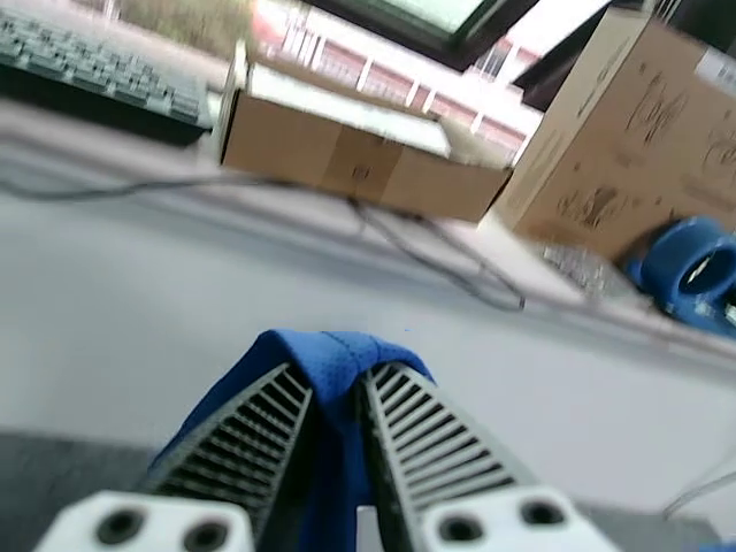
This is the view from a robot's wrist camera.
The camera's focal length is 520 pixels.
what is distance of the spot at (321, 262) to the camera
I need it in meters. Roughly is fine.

0.38 meters

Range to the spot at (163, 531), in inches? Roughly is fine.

3 inches

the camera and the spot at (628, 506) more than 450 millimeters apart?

yes

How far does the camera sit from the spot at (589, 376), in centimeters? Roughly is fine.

49 centimeters

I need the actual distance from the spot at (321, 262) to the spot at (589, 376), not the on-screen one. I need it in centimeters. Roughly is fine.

29 centimeters

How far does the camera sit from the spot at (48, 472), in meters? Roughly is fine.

0.39 meters

